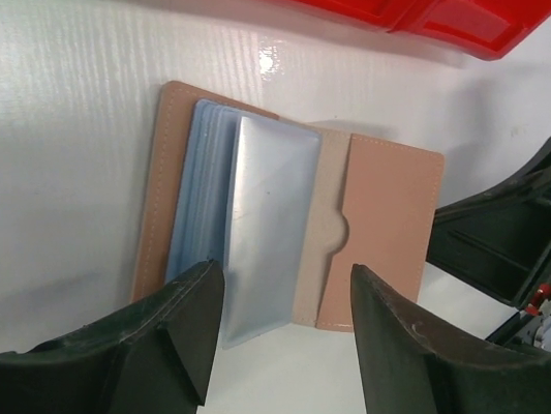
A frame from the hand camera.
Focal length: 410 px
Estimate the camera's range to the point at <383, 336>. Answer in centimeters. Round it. 9cm.
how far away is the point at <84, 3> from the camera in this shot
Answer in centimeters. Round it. 14cm.
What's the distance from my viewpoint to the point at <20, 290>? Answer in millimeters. 143mm.
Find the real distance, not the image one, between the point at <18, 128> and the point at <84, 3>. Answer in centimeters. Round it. 5cm.
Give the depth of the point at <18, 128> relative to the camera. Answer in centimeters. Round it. 14cm.
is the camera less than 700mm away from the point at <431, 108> Yes.
